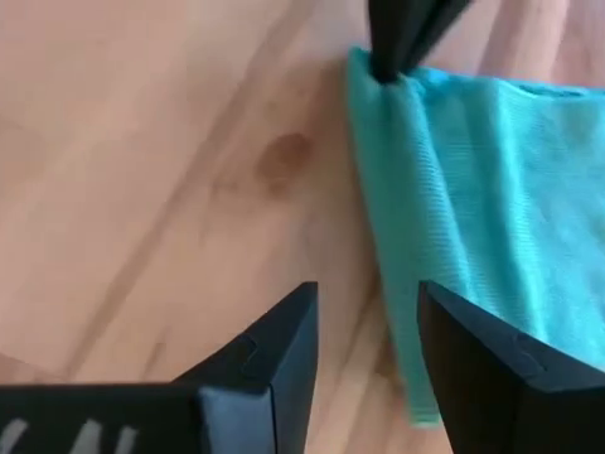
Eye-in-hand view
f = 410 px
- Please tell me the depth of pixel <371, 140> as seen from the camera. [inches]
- approximately 6.7 inches
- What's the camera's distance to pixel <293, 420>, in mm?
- approximately 69 millimeters
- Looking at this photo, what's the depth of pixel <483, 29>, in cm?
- approximately 21.6 centimeters
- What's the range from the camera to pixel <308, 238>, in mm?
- approximately 156 millimeters
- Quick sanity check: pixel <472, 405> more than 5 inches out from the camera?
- no
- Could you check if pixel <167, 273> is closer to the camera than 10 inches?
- yes
